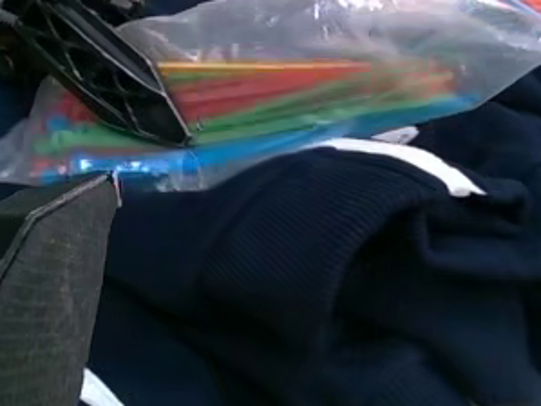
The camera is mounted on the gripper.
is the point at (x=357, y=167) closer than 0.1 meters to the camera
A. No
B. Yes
A. No
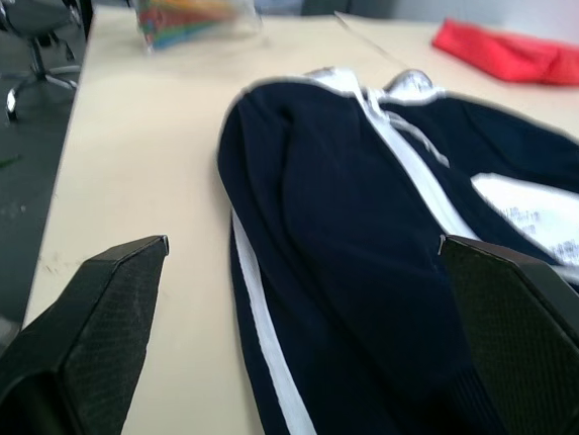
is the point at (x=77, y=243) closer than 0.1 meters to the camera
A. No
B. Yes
A. No
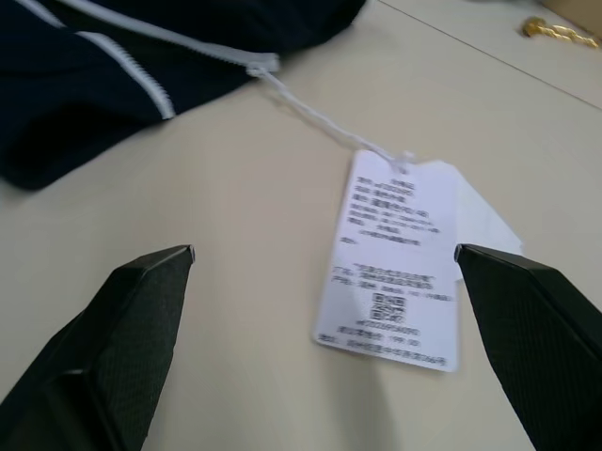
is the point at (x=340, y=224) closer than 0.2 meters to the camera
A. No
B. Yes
B. Yes
